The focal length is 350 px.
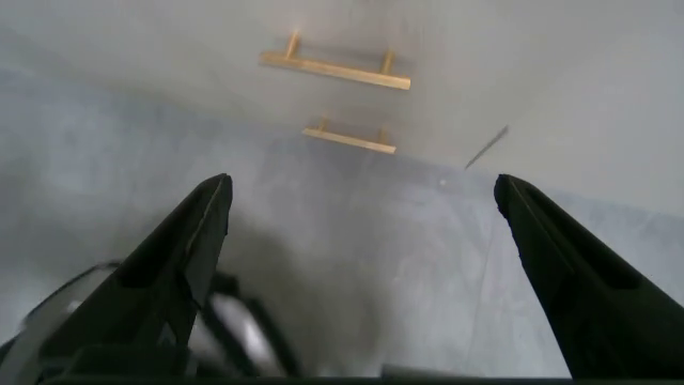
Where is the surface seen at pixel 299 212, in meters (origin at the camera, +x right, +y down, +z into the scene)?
(-0.087, 0.045, 0.739)

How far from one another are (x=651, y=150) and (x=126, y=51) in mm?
660

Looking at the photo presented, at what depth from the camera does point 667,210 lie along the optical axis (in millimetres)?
572

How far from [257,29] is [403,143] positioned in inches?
11.83

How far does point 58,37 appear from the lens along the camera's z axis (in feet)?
1.570

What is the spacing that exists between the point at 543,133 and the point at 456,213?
32.2 centimetres

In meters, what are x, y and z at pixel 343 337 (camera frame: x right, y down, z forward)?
(0.005, 0.295, 0.702)

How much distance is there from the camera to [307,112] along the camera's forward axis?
0.519 meters

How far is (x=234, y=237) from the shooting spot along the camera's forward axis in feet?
2.440

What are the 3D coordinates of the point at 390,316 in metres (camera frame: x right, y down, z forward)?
(0.099, 0.249, 0.695)

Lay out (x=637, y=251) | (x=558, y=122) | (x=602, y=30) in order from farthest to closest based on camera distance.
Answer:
(x=637, y=251)
(x=558, y=122)
(x=602, y=30)

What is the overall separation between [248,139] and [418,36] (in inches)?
21.74

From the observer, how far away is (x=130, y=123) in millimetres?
803

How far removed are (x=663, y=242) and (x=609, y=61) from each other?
62.5 centimetres

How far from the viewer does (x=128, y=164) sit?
0.791 metres

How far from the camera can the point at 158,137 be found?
2.601 ft

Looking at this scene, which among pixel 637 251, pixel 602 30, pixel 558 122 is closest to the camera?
pixel 602 30

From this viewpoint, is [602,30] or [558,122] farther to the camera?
[558,122]

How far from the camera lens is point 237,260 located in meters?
0.735

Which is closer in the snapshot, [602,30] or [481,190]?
[602,30]

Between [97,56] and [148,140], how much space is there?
30.6 centimetres

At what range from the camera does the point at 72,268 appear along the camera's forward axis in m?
0.765

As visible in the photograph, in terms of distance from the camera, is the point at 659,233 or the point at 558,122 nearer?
the point at 558,122
